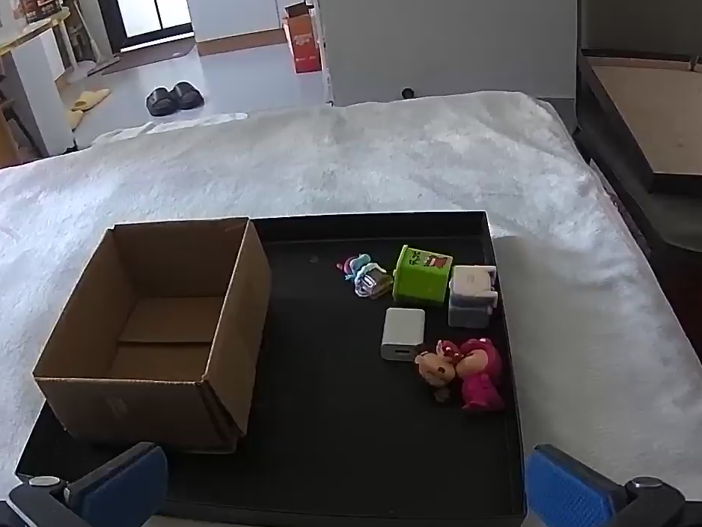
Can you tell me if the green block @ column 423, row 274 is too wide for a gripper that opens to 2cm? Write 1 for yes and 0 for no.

1

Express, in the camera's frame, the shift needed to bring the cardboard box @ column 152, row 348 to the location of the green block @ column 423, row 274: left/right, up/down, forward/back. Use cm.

24.9cm to the right, then 6.7cm up, then 1.4cm back.

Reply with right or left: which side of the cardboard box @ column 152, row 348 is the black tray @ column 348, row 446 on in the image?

Right.

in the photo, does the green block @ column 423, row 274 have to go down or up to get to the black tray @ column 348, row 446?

Down.

